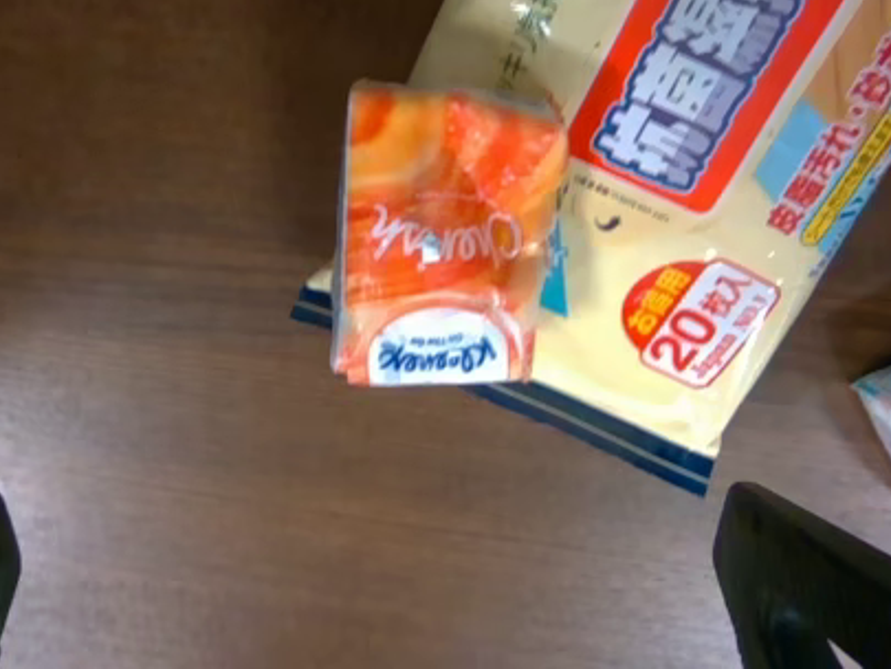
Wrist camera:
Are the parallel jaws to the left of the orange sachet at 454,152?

yes

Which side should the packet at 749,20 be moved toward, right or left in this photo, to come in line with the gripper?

left

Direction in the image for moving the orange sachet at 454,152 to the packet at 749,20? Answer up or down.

up

